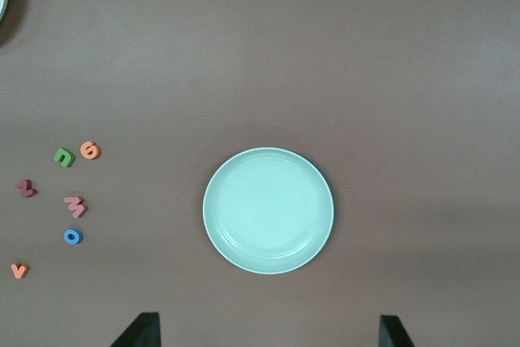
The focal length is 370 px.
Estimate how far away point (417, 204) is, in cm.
58.3
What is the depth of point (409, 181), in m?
0.577
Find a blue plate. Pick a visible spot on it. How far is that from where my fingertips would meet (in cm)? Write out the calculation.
Where the fingertips would meet: at (272, 323), depth ≈ 16.4 cm
Blue plate: at (268, 203), depth ≈ 58.1 cm
Forward = object depth - fingertip depth = 58.1 - 16.4 = 41.7 cm
Right of the fingertips ≈ -3.4 cm
Down from the fingertips ≈ -3.6 cm
Total distance = √(forward² + right² + down²) = √(41.7² + (-3.4)² + (-3.6)²) = 42.0 cm
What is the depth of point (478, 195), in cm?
57.8
